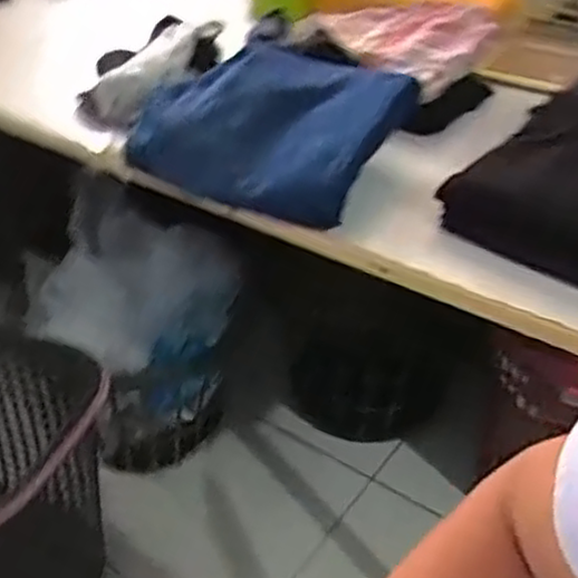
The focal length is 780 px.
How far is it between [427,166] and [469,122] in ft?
0.391

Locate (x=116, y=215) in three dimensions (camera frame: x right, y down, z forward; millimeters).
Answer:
(-270, -113, 1194)

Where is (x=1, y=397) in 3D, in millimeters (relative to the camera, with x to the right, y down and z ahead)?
(-431, 164, 1126)

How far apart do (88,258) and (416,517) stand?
66.2cm

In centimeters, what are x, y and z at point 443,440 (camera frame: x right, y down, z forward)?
(25.5, 25.7, 137.4)

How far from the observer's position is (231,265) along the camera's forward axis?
123.6 cm

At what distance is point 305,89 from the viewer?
2.659 feet

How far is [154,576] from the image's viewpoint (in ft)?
3.754

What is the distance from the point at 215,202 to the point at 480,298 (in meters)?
0.252

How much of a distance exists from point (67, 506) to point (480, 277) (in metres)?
0.756

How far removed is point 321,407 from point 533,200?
0.755m

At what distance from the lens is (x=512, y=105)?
942 millimetres

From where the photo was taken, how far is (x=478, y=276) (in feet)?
2.184

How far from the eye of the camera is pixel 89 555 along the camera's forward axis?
3.691 ft

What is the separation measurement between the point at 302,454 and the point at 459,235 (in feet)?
2.450

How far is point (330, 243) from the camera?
27.65 inches

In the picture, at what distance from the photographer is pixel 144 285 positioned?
3.919 feet

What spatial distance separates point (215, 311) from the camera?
1.195m
